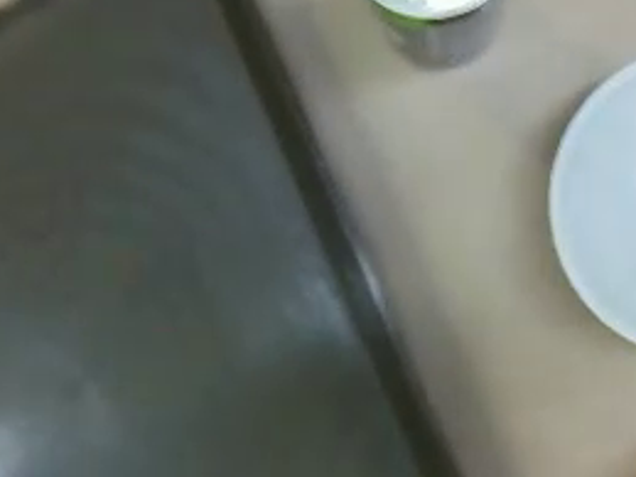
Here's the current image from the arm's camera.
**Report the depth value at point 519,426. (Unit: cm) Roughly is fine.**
37 centimeters

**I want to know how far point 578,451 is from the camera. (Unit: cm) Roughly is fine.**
37 centimeters

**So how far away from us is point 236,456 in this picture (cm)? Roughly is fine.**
36 centimeters

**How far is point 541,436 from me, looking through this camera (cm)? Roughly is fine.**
37 centimeters

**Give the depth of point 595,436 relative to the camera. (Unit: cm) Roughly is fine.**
37 centimeters

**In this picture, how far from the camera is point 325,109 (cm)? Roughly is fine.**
37 centimeters

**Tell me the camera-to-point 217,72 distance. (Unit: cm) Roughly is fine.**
36 centimeters

